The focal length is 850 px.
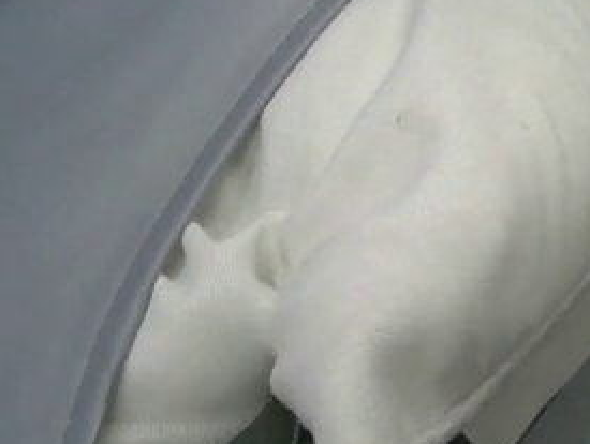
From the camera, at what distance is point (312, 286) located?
11.3cm

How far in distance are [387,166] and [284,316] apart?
0.088 ft

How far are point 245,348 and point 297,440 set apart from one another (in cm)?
2.4

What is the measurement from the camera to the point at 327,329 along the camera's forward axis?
106 millimetres

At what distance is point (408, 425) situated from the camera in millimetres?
102

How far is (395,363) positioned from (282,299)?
0.072 ft

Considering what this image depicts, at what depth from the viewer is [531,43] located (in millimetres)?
136

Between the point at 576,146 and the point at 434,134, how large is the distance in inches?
0.92

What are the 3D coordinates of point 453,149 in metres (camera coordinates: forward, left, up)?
(0.120, -0.023, 0.010)

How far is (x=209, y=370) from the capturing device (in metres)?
0.12

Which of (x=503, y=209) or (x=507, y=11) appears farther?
(x=507, y=11)

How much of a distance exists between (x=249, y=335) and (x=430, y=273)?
0.03 m

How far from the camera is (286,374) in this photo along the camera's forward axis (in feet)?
0.36

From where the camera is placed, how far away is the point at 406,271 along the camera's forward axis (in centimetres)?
10.8

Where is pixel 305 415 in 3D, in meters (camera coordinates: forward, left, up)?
(0.104, -0.001, -0.024)

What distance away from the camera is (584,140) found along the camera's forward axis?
0.422ft

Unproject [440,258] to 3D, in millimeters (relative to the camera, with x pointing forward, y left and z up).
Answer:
(110, -19, -5)

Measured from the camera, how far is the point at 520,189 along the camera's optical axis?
0.388 ft
